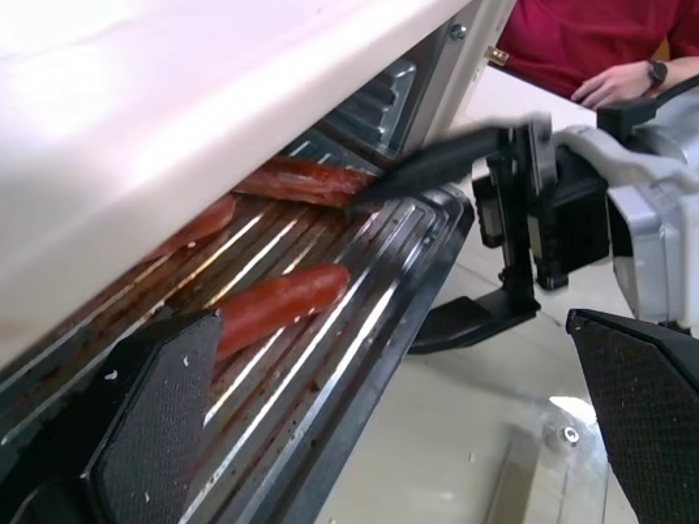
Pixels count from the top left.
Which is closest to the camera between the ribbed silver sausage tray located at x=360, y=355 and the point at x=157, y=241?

point at x=157, y=241

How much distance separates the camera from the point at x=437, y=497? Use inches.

9.1

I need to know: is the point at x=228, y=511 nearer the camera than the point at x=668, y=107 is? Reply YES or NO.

YES

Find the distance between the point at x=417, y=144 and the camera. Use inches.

10.8

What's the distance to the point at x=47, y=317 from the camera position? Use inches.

2.1

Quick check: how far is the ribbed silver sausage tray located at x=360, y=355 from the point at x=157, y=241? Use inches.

5.0

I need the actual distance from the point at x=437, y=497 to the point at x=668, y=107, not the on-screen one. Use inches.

8.2

